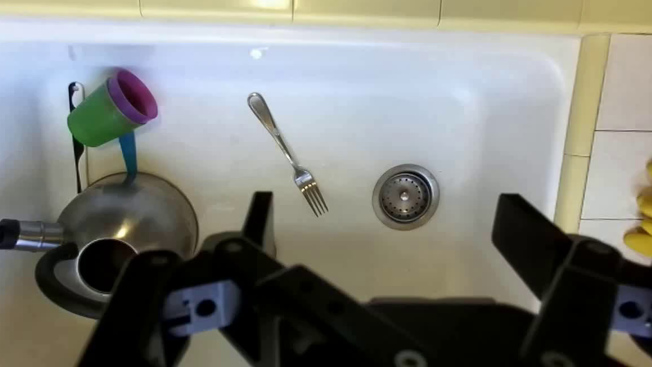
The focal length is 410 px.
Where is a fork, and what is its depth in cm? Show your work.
Location: (279, 139)
Edges: (250, 93), (324, 212)
Apparent span = sqrt((324 - 250)^2 + (212 - 93)^2) = 140 px
Actual span: about 22.0 cm
Depth = focal length * actual span / apparent span = 410 * 22.0 / 140 = 64.4 cm
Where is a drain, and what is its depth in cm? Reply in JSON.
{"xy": [404, 197], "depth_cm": 67.5}
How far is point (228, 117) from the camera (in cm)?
62.6
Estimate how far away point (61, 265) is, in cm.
51.5
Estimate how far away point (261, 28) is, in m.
0.457
